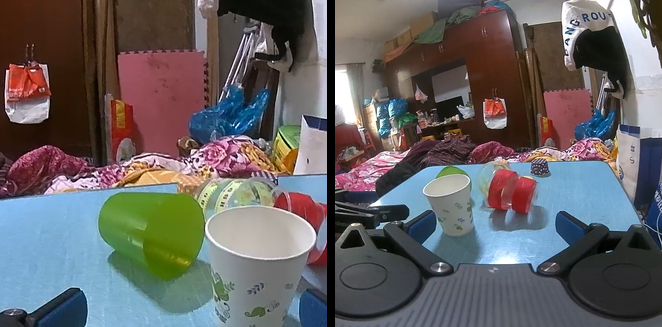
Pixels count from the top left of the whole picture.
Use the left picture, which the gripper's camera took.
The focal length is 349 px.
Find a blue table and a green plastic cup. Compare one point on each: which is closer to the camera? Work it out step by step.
Blue table: at (30, 255), depth ~ 33.3 cm
Green plastic cup: at (152, 234), depth ~ 27.9 cm
Compare the depths: 27.9 < 33.3
Closer to the camera: green plastic cup
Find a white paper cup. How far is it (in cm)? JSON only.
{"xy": [254, 273], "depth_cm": 20.1}
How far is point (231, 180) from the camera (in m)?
0.343
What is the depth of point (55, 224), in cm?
39.7
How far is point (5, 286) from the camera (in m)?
0.283
